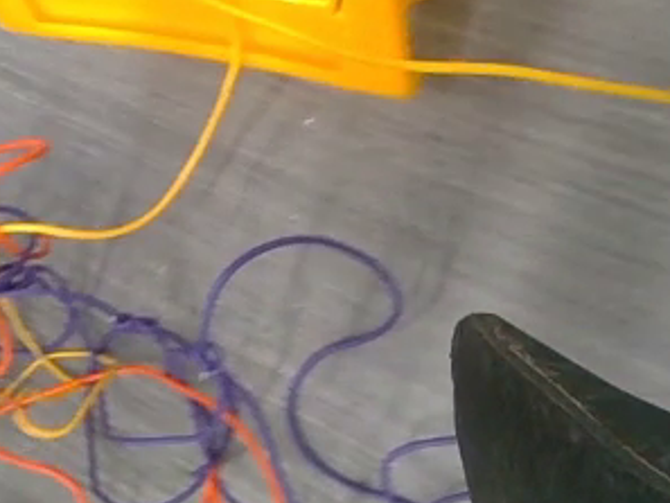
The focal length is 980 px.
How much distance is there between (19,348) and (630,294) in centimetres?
18.4

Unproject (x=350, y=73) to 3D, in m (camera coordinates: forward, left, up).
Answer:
(0.218, -0.003, 0.040)

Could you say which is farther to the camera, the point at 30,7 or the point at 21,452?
the point at 21,452

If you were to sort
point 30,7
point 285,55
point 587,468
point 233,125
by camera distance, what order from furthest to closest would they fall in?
point 233,125 → point 30,7 → point 285,55 → point 587,468

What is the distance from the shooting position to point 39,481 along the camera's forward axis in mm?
305

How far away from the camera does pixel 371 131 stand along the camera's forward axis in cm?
25.4

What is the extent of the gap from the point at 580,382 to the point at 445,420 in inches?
5.49

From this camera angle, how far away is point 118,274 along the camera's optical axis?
0.943ft

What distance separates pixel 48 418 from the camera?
0.302m

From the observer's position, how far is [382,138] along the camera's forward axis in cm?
25.3

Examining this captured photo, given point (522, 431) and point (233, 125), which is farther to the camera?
point (233, 125)

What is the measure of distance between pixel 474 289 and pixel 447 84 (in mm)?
51

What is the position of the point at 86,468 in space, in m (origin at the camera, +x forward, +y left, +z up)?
(0.298, 0.077, -0.067)

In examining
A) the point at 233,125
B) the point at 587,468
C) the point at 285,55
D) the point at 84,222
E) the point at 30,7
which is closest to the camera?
the point at 587,468

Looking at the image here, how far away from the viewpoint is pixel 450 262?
249 mm

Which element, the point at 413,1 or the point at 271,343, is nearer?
the point at 413,1

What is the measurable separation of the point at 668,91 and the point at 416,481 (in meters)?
0.113

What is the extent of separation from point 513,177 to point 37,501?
0.182 metres

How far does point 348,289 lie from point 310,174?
3.2 centimetres

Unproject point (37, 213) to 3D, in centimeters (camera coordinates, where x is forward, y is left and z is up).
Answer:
(29.8, 9.4, 1.2)

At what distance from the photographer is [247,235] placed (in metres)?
0.270

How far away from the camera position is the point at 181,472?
28.4 centimetres

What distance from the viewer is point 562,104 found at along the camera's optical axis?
235 mm
